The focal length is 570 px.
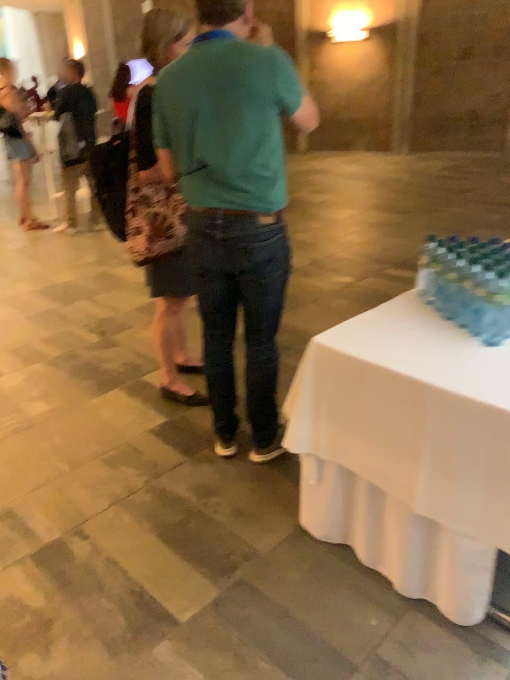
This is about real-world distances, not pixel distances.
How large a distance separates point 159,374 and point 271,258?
1.31 metres

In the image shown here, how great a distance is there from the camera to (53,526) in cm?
203

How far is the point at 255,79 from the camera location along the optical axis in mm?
1712

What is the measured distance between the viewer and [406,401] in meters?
1.50

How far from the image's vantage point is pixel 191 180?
206 centimetres

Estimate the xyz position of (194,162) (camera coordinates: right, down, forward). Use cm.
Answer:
(-21, -61, 203)

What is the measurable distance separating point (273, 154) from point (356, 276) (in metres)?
2.52

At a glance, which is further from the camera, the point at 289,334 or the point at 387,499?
the point at 289,334

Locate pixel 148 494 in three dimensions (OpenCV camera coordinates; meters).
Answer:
(-0.40, 0.62, 2.17)

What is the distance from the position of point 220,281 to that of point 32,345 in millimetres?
1705

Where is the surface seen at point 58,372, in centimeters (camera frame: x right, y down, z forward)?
(-107, 22, 310)

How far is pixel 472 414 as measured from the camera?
1356 millimetres

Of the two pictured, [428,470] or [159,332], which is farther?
[159,332]

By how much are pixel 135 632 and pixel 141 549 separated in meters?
0.32

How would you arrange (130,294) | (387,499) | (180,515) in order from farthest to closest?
(130,294)
(180,515)
(387,499)

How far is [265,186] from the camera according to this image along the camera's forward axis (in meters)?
1.85

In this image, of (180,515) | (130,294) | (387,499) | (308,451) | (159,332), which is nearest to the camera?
(387,499)

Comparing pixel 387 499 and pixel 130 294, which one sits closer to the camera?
pixel 387 499

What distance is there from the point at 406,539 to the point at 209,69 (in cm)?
155

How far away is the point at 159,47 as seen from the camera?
2.34m

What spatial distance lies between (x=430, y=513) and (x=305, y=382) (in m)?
0.53

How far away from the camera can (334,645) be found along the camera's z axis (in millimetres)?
1565

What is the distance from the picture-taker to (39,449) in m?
2.44
